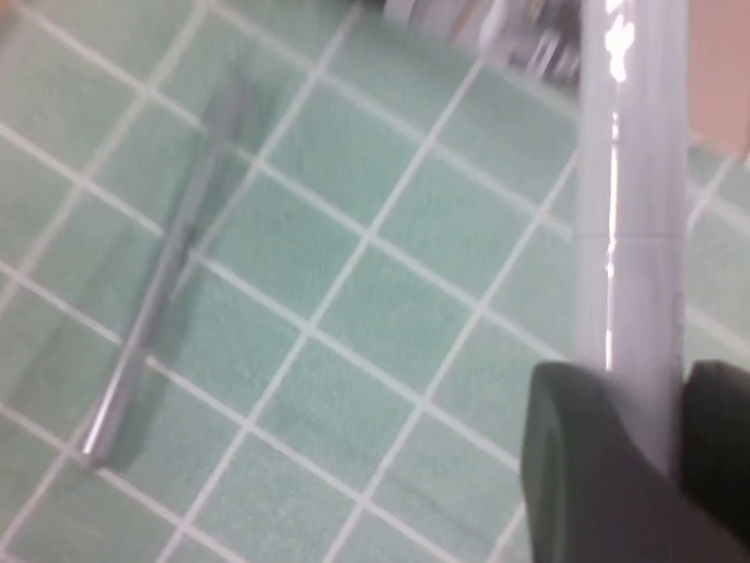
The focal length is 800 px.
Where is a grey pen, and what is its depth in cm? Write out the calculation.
Pixel: (228, 106)
Endpoints: (91, 464), (240, 76)
Size in pixels = sqrt((240 - 91)**2 + (464 - 76)**2) = 416 px
Real size ~ 14.6 cm
Distance = focal length * real size / size in pixels = 800 * 14.6 / 416 = 28.1 cm
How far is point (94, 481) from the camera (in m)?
0.28
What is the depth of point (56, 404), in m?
0.28
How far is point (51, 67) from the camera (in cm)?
29.0
